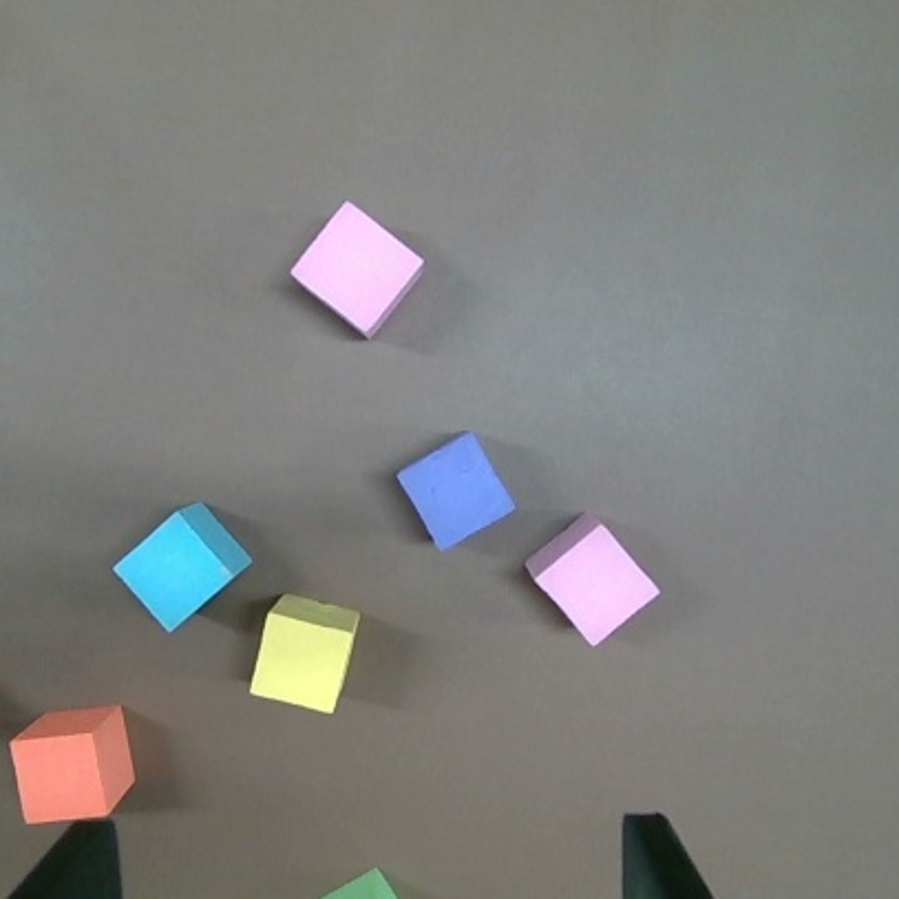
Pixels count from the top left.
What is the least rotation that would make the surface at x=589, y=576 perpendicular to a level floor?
89°
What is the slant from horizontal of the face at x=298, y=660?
0°
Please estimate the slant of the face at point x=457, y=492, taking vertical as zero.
89°
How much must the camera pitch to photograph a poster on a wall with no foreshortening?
87°
